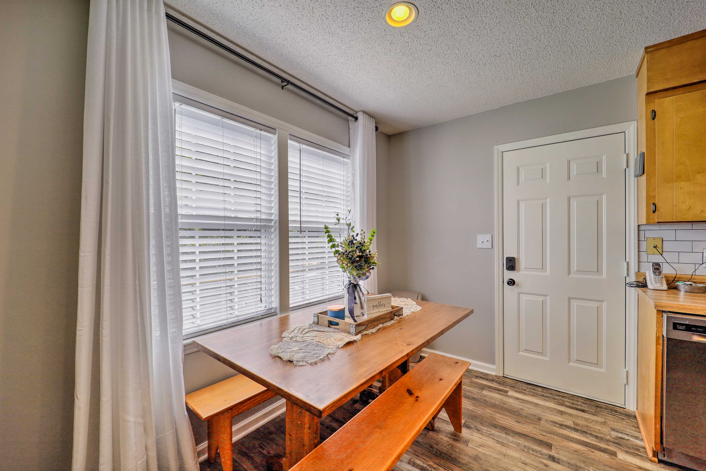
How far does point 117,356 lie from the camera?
4.33ft

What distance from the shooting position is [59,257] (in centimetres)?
131

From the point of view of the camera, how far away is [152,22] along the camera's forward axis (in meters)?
1.47

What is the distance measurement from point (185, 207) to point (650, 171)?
295 cm

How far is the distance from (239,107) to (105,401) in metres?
1.74

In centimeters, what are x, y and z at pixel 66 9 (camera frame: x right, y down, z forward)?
(-128, -101, 133)

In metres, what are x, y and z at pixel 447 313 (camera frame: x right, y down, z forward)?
(0.61, 0.51, 1.94)

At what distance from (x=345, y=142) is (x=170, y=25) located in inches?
62.1

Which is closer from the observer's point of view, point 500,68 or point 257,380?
point 257,380

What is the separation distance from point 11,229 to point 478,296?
10.4 ft

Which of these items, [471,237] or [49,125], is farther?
[471,237]

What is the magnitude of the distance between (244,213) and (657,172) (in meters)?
2.72

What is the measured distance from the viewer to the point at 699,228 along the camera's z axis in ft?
6.63

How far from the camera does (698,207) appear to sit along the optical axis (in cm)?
181

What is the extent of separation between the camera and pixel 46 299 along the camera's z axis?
4.17ft

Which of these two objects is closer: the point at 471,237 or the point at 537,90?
the point at 537,90

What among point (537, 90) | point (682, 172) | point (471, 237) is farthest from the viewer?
point (471, 237)

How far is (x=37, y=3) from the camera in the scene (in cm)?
126

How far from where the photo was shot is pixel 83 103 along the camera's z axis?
1384 millimetres

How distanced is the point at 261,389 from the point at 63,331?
0.95 metres

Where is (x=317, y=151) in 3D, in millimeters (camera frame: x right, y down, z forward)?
(-316, -739, 2639)

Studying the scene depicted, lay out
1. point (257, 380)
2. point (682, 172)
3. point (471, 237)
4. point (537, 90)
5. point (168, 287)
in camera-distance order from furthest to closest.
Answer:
point (471, 237), point (537, 90), point (682, 172), point (168, 287), point (257, 380)

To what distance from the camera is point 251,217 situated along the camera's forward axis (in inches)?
82.4
